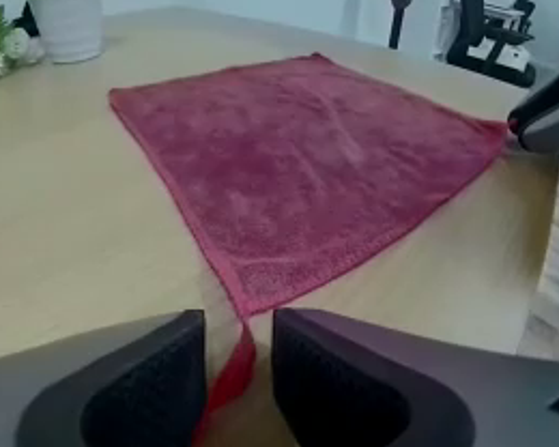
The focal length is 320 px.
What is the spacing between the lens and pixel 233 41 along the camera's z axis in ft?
1.50

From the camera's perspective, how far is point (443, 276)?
14.8cm

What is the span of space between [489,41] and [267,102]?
225.6 centimetres

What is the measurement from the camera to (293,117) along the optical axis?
257 millimetres

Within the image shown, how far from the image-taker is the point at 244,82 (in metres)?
0.31

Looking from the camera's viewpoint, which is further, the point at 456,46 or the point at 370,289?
the point at 456,46

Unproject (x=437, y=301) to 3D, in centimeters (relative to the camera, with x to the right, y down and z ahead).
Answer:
(6.7, 3.5, 13.7)

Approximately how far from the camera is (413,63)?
1.392 feet

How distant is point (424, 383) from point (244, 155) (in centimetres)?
17.2

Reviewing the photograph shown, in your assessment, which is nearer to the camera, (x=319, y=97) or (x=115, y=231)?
(x=115, y=231)

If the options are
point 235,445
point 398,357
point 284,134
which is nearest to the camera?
point 398,357

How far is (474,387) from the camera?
6.4cm

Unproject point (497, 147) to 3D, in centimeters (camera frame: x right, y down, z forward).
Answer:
(18.4, -5.6, 24.8)

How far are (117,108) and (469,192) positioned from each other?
0.924 ft

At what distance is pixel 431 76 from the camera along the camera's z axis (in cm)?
38.5

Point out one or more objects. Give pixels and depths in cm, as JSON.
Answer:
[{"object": "flower pot", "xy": [61, 3], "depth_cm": 28.4}]

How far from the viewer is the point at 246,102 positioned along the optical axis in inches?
10.82

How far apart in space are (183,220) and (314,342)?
0.10 metres
